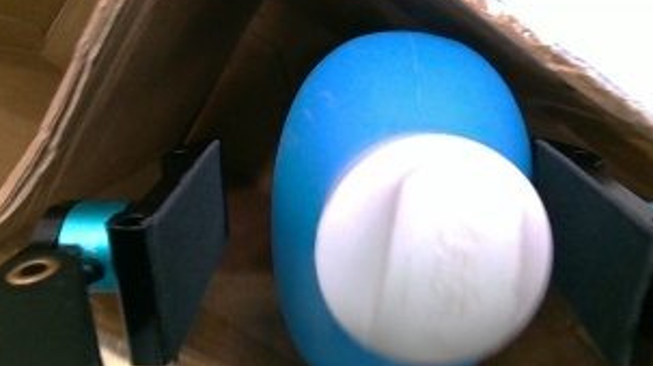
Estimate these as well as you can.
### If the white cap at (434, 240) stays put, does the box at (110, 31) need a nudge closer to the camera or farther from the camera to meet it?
Closer.

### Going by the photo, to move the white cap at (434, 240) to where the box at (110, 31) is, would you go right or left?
Left.

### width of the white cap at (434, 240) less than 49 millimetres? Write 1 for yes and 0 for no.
1

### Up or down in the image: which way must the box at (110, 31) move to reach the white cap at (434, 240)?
Down.

